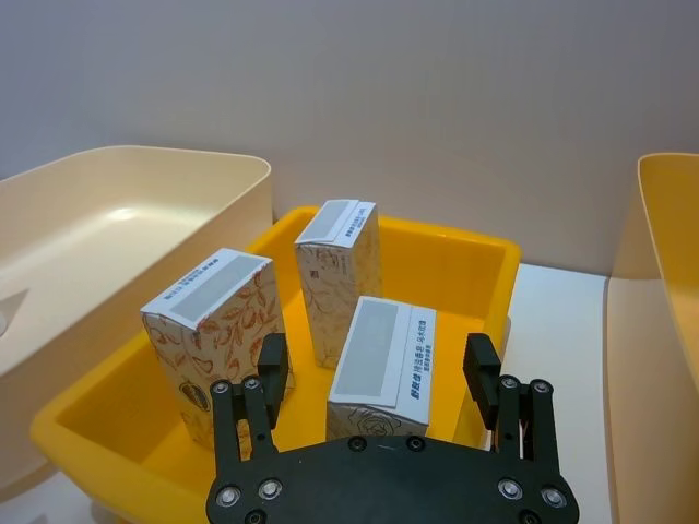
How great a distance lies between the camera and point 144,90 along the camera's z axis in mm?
462

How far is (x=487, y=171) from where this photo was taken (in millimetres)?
379

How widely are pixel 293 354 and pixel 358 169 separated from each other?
0.200 metres

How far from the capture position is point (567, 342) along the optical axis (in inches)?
12.47

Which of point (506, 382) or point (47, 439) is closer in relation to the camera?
point (506, 382)

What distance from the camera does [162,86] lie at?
453mm

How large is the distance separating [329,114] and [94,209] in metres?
0.302

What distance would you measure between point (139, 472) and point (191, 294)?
7.7 cm

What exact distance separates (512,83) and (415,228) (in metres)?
0.140

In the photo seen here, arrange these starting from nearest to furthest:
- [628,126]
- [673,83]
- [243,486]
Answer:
1. [243,486]
2. [673,83]
3. [628,126]

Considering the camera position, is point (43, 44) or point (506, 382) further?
point (43, 44)

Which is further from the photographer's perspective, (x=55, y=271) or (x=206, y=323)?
(x=55, y=271)

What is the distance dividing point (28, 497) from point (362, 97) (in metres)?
0.363

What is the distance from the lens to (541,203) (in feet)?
1.237

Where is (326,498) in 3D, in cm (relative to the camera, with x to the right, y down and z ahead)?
(-0.6, 5.8, 10.4)

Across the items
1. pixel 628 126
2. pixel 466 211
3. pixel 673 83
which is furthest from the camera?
pixel 466 211

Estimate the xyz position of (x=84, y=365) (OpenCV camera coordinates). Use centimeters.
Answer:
(-14.8, 5.7, 23.6)

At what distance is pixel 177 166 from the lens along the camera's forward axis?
1.564 feet

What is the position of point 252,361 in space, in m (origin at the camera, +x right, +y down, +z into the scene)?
(-0.053, 0.053, 0.229)

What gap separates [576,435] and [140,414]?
248 mm

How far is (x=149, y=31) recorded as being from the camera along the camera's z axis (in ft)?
1.387

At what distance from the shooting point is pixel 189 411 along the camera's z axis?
0.226m

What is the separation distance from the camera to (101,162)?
1.604 feet
